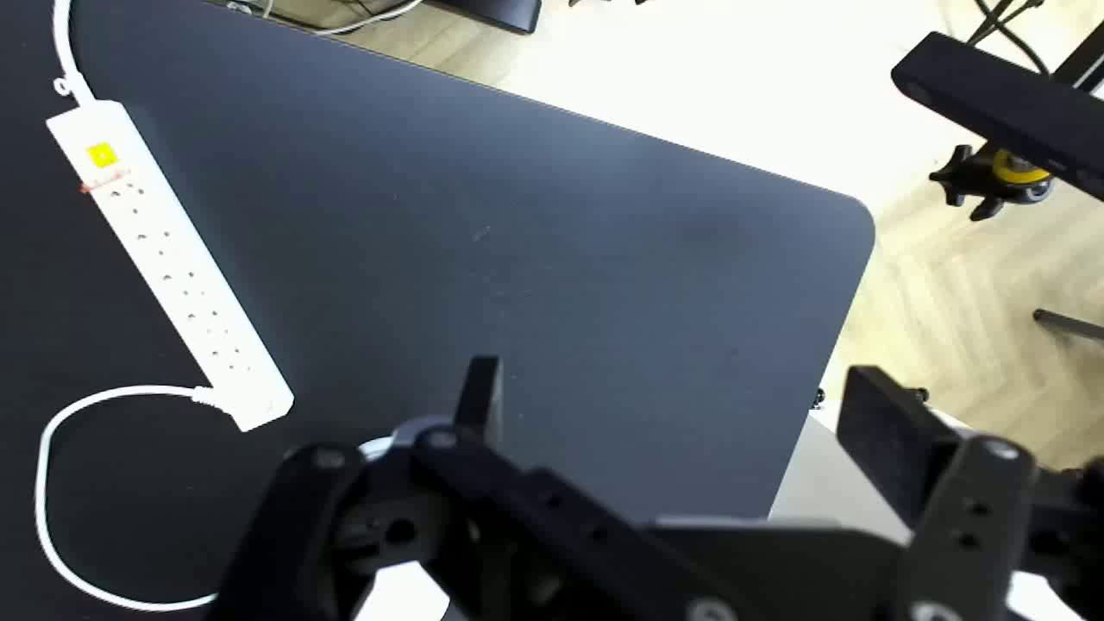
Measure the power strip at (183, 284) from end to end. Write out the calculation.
Actual size: about 32.5 cm
Edges: (79, 107), (264, 422)
Size in the image = sqrt((264 - 79)^2 + (422 - 107)^2) = 365 px
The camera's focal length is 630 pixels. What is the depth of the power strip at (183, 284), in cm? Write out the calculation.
Distance from the camera = focal length * actual size / size in the image = 630 * 32.5 / 365 = 56.1 cm
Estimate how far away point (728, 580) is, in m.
0.084
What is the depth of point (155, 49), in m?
0.552
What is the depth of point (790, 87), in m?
1.424
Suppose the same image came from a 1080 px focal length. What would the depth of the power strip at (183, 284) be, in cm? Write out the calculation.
Distance from the camera = focal length * actual size / size in the image = 1080 * 32.5 / 365 = 96.2 cm
